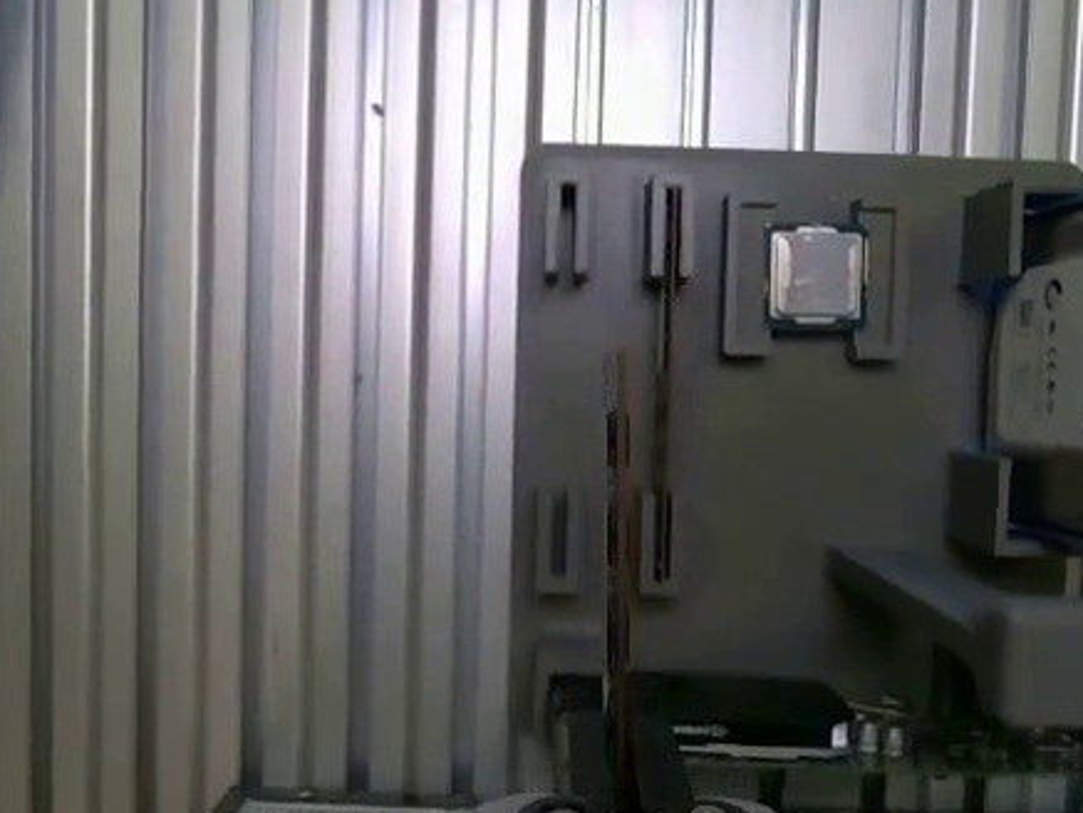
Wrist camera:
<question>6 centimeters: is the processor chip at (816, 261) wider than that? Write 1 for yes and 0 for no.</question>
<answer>0</answer>
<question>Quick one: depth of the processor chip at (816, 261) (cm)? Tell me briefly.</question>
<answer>The depth is 34.1 centimeters.</answer>
